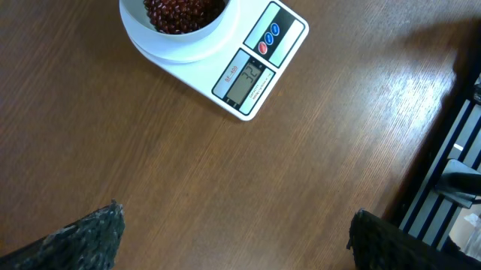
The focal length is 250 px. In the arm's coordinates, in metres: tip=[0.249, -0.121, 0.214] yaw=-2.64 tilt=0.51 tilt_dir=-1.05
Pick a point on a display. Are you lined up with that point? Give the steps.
Display: at (251, 72)
Going straight down, the gripper lands at: (241, 171)
Offset right in the image ~ 0.012 m
Offset up in the image ~ 0.126 m
Image right, in the arm's axes = (cos(yaw), sin(yaw)) = (cos(-2.64), sin(-2.64)) = (-0.877, -0.481)
Image up, in the arm's axes = (-sin(yaw), cos(yaw)) = (0.481, -0.877)
Move = offset right * image right + offset up * image up = 0.012 * (-0.877, -0.481) + 0.126 * (0.481, -0.877) = (0.050, -0.116) m
Goal = tip + move = (0.249, -0.121) + (0.050, -0.116) = (0.299, -0.237) m
Distance to move = sqrt(0.050**2 + (-0.116)**2) = 0.126 m
Lined up (within 0.02 m)? 0.126 >= 0.02, so no
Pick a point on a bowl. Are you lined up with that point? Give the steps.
Bowl: at (137, 14)
Going straight down, the gripper lands at: (241, 171)
Offset right in the image ~ -0.109 m
Offset up in the image ~ 0.169 m
Image right, in the arm's axes = (cos(yaw), sin(yaw)) = (cos(-2.64), sin(-2.64)) = (-0.877, -0.481)
Image up, in the arm's axes = (-sin(yaw), cos(yaw)) = (0.481, -0.877)
Move = offset right * image right + offset up * image up = -0.109 * (-0.877, -0.481) + 0.169 * (0.481, -0.877) = (0.177, -0.096) m
Goal = tip + move = (0.249, -0.121) + (0.177, -0.096) = (0.426, -0.217) m
Distance to move = sqrt(0.177**2 + (-0.096)**2) = 0.201 m
Lined up (within 0.02 m)? 0.201 >= 0.02, so no
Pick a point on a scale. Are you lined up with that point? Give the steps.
Scale: at (231, 64)
Going straight down, the gripper lands at: (241, 171)
Offset right in the image ~ -0.014 m
Offset up in the image ~ 0.134 m
Image right, in the arm's axes = (cos(yaw), sin(yaw)) = (cos(-2.64), sin(-2.64)) = (-0.877, -0.481)
Image up, in the arm's axes = (-sin(yaw), cos(yaw)) = (0.481, -0.877)
Move = offset right * image right + offset up * image up = -0.014 * (-0.877, -0.481) + 0.134 * (0.481, -0.877) = (0.077, -0.111) m
Goal = tip + move = (0.249, -0.121) + (0.077, -0.111) = (0.326, -0.232) m
Distance to move = sqrt(0.077**2 + (-0.111)**2) = 0.135 m
Lined up (within 0.02 m)? 0.135 >= 0.02, so no
